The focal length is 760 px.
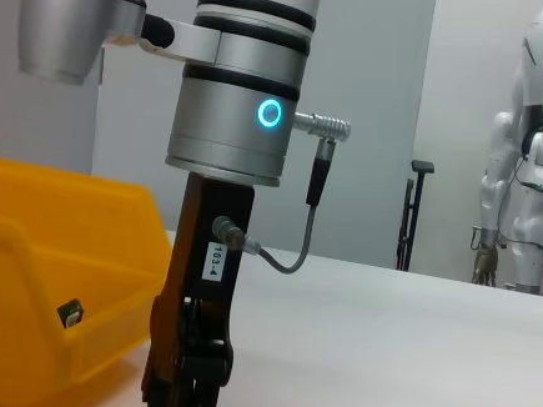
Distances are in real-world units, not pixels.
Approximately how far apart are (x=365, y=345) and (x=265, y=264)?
21.2 centimetres

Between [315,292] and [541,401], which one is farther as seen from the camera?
[315,292]

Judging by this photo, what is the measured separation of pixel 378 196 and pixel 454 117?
5.356 feet

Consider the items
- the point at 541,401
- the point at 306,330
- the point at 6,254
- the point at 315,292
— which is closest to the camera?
the point at 6,254

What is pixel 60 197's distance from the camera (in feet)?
1.846

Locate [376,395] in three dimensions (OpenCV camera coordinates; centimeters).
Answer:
(7.3, 13.4, 54.0)

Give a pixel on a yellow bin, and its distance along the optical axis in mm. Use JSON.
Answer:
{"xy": [4, 294], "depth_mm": 436}

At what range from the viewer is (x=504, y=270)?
2.353 m

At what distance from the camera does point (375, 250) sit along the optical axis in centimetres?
97.9

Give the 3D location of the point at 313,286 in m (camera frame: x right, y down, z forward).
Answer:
(0.042, 0.082, 0.758)

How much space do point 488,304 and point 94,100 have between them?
505 millimetres

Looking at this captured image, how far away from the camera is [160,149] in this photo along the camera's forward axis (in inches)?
36.96

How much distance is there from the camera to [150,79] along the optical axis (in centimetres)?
91.7

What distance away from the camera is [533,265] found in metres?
1.855

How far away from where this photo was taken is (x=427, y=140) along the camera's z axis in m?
2.540

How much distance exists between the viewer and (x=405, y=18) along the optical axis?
3.020ft

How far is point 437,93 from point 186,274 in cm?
230.8

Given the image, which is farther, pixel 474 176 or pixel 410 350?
pixel 474 176
